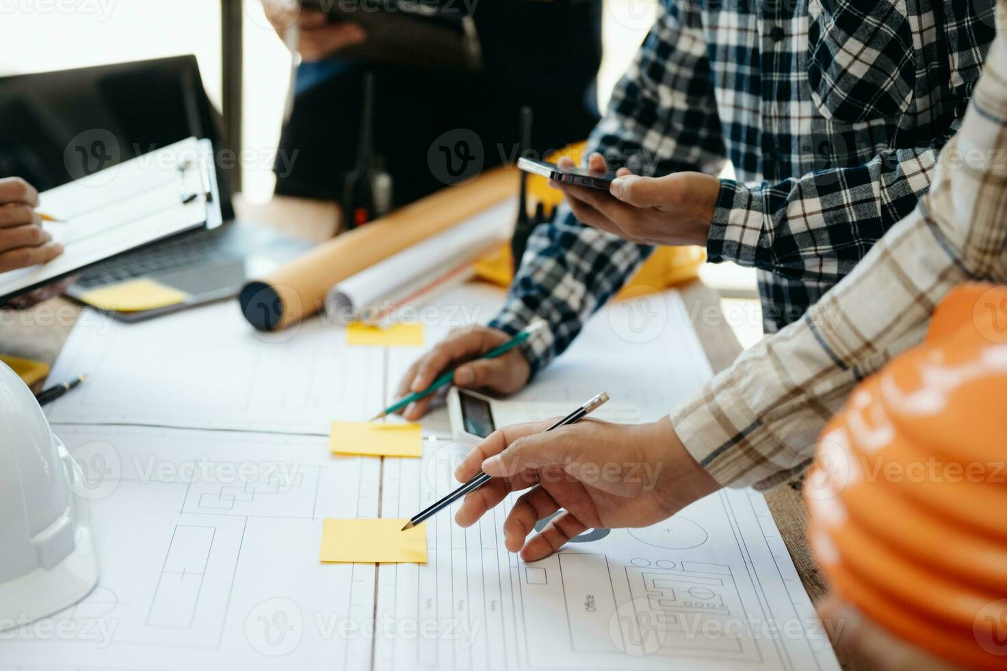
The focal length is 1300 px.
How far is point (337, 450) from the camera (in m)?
0.984
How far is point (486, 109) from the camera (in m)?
1.491
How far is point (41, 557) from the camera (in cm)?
83.0
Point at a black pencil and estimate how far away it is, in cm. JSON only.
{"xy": [486, 478], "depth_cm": 89.3}
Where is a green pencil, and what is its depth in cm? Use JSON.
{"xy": [451, 372], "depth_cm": 106.4}
